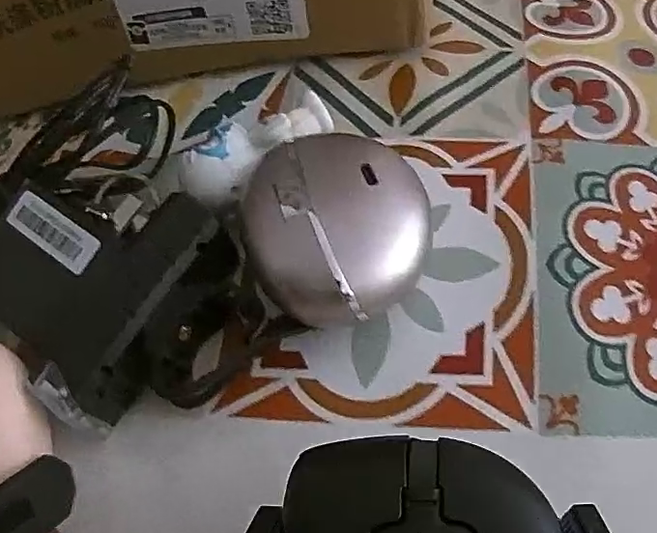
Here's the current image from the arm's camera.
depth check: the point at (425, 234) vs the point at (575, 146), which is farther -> The point at (575, 146)
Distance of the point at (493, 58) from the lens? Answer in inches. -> Approx. 8.4 in
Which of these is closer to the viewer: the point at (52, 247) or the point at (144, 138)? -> The point at (52, 247)
